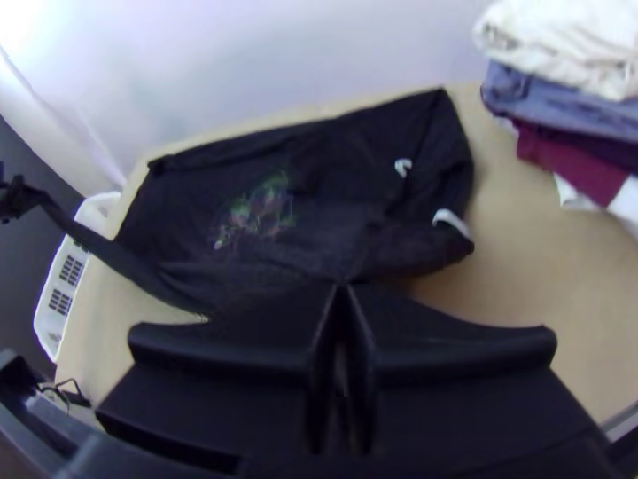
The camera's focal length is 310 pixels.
(1) How far away from the viewer does pixel column 531, row 286 sit? Tell me briefly.
Solution: Depth: 22.5 centimeters.
(2) How far away from the viewer does pixel column 543, row 238 sit? Tell me briefly.
Solution: Depth: 23.7 centimeters.
(3) How far away from the viewer does pixel column 235, row 147 sit? Tell me briefly.
Solution: Depth: 52.8 centimeters.
(4) How far away from the viewer does pixel column 495, row 240 sit? Tell me briefly.
Solution: Depth: 26.2 centimeters.
(5) How far away from the viewer does pixel column 126, row 214 sit? Tell me briefly.
Solution: Depth: 64.4 centimeters.
